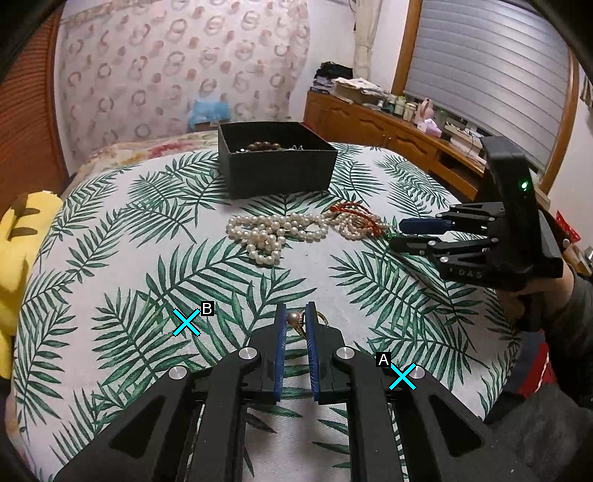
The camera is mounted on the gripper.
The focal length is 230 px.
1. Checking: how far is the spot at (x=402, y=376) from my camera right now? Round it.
Maybe 7cm.
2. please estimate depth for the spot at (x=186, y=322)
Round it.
Its depth is about 14cm.
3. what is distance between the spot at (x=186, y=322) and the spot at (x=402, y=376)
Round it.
My estimate is 14cm.
